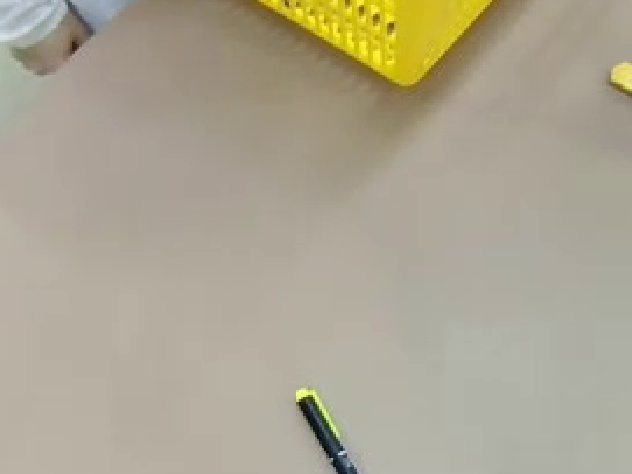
1. Please tell me the depth of the point at x=626, y=38 as seen from the camera. A rough figure will do.
Roughly 652 millimeters.
2. Please tell me the depth of the point at x=255, y=192 as seen from the camera. A rough figure will do.
Roughly 592 millimeters.
3. Please tell me the depth of the point at x=50, y=384 as seen from the camera. A rough figure will do.
Roughly 537 millimeters.
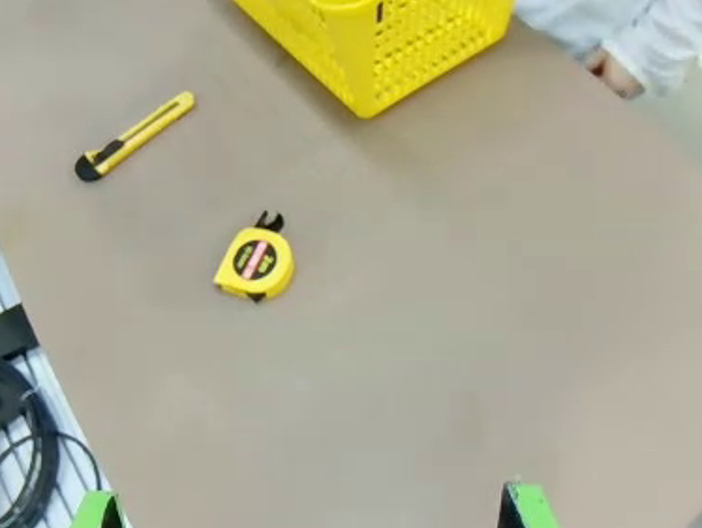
4. Please tell me the depth of the point at x=218, y=495 as seen from the camera. A rough figure will do.
Roughly 540 millimeters.
5. Please tell me the depth of the point at x=248, y=186 as seen from the camera. A rough figure will do.
Roughly 672 millimeters.
6. Please tell me the depth of the point at x=243, y=427 as seen from the camera. A rough figure will do.
Roughly 562 millimeters.
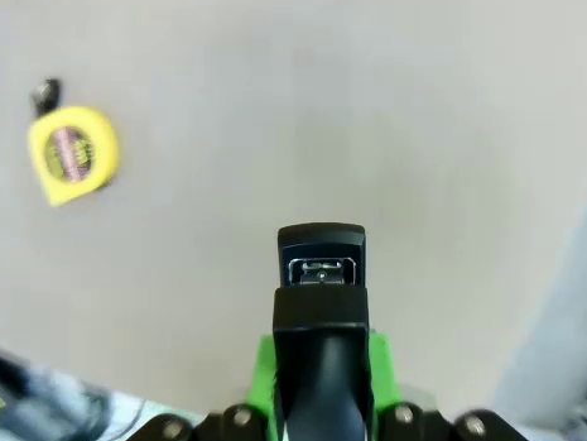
7. Please tell me the depth of the point at x=266, y=415 as seen from the camera. A rough figure will do.
Roughly 106 millimeters.
8. Please tell me the depth of the point at x=359, y=47 as seen from the camera. A rough figure will do.
Roughly 266 millimeters.
9. Please tell me the depth of the point at x=184, y=1 as seen from the camera. A rough figure will do.
Roughly 260 millimeters.
